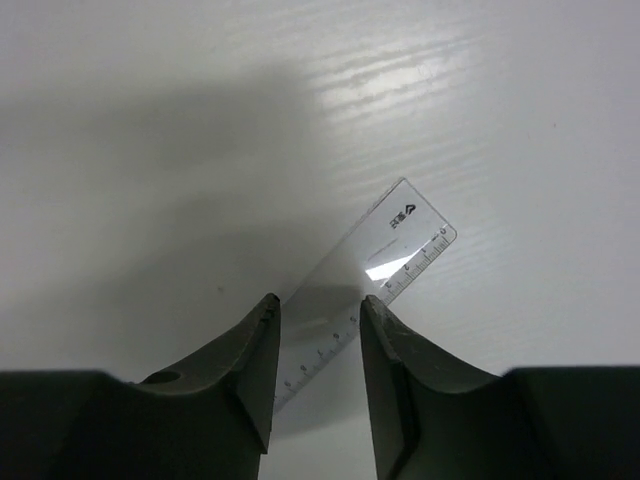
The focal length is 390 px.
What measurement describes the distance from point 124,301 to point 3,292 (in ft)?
0.137

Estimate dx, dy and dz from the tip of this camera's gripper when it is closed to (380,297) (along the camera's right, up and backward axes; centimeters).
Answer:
(2.4, 0.1, -1.0)

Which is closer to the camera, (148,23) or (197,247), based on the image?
(148,23)

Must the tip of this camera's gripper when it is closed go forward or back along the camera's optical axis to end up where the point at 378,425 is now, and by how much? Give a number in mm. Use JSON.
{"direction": "back", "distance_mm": 46}

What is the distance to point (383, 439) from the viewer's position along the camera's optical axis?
0.310ft

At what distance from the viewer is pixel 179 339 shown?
0.153 m

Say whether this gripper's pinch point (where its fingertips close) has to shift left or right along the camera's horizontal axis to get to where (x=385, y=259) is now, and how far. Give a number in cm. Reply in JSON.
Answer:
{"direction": "right", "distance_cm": 2.6}

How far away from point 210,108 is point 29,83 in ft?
0.183

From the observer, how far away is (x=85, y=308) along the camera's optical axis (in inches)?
5.73

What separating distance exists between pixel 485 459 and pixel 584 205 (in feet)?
0.486

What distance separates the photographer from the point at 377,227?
0.150 metres

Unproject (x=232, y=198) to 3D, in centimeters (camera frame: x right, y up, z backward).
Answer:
(-3.3, 1.6, -14.0)

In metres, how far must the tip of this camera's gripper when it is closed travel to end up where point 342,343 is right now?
0.025

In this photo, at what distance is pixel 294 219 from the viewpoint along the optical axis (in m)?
0.145

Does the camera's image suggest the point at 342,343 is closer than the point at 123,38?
No

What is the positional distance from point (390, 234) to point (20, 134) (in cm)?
13.1

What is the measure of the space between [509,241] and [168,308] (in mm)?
137

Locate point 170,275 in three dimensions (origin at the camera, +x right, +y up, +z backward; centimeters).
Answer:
(-5.7, -1.2, -14.6)

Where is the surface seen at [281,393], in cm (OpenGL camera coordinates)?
(-1.8, -6.4, -16.5)

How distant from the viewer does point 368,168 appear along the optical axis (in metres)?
0.143

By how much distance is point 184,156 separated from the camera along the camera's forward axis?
135mm

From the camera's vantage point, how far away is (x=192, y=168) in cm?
13.6

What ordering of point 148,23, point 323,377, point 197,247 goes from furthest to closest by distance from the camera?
point 323,377
point 197,247
point 148,23

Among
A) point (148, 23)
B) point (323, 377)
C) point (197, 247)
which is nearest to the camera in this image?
point (148, 23)

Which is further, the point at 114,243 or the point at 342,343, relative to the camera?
the point at 342,343

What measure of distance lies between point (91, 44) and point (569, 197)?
18.0 cm

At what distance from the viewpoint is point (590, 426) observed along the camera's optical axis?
3.1 centimetres
